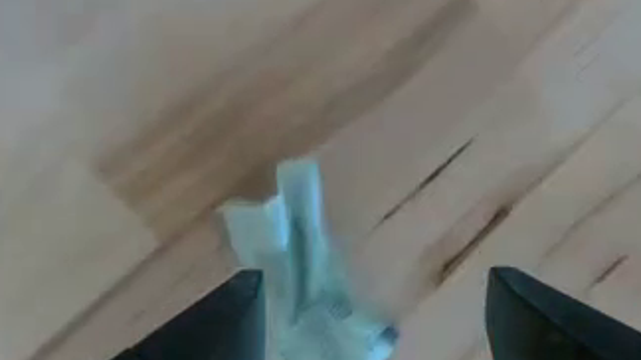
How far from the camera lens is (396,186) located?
0.145 meters

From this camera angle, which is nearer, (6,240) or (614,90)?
(6,240)

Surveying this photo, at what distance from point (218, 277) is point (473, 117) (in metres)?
0.068

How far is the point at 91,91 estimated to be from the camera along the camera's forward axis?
0.125 meters

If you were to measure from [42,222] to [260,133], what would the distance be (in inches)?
1.84

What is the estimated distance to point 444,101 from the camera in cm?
14.5

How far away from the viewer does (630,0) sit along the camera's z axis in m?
0.152

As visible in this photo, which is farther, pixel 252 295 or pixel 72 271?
pixel 72 271

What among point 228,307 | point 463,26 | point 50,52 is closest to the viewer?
point 228,307

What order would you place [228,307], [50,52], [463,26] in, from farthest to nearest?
[463,26] > [50,52] > [228,307]

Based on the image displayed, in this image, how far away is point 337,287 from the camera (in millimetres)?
138

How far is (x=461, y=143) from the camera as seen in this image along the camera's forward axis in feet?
0.485

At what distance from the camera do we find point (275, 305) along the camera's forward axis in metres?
0.138

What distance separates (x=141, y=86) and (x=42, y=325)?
53mm

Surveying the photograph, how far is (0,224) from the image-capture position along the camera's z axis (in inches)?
4.91

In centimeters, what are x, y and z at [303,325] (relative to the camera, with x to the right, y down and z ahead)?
(-0.4, 3.2, 14.0)

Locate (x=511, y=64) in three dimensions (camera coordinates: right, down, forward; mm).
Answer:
(44, -27, 147)

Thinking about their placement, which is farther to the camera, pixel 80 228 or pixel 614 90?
pixel 614 90

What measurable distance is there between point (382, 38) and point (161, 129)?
0.166 feet

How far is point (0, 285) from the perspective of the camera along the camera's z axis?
0.127 metres

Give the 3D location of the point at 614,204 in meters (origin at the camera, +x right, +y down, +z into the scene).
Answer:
(0.075, 0.006, 0.162)

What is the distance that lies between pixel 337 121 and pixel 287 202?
0.023 metres

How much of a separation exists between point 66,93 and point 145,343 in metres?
0.065
